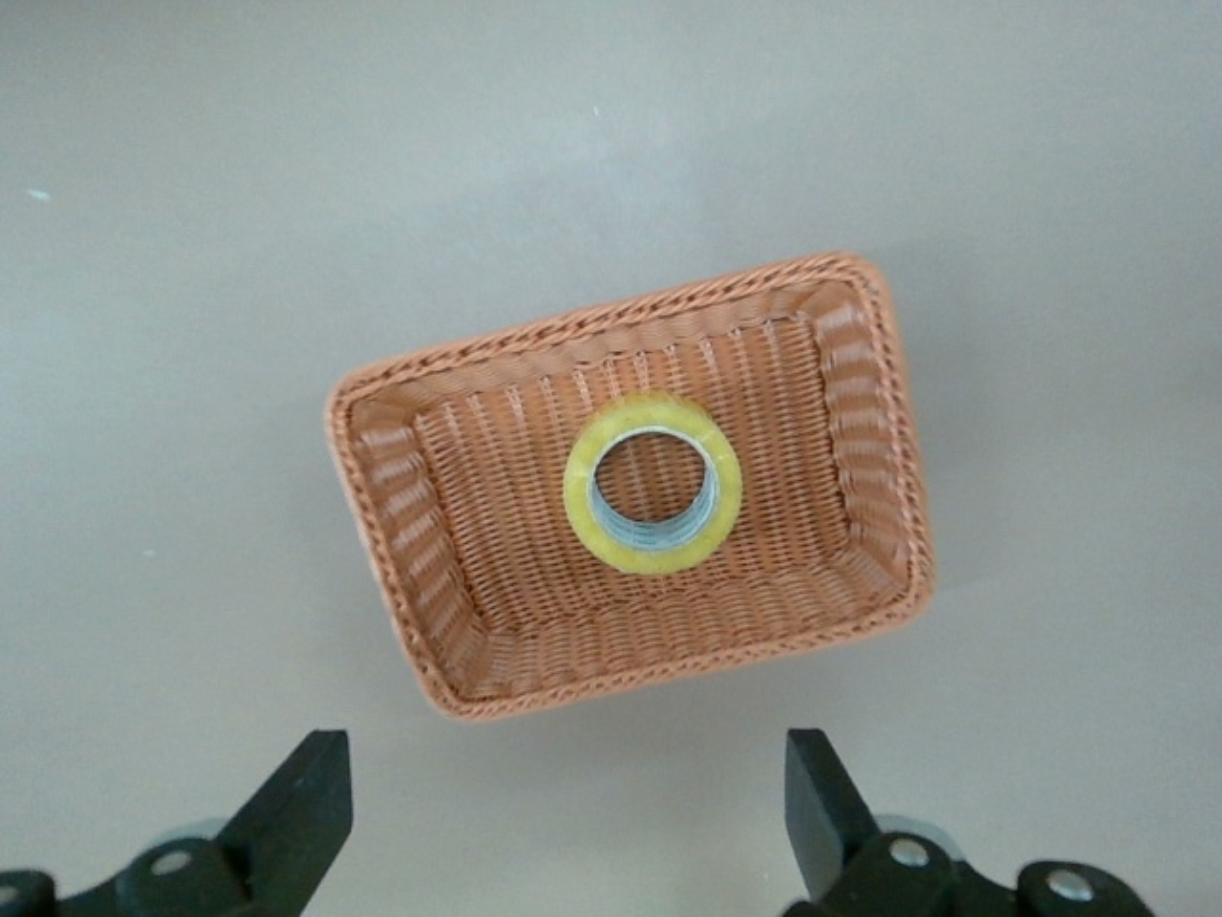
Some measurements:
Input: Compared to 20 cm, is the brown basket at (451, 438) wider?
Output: yes
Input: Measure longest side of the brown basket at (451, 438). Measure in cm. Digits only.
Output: 34.5
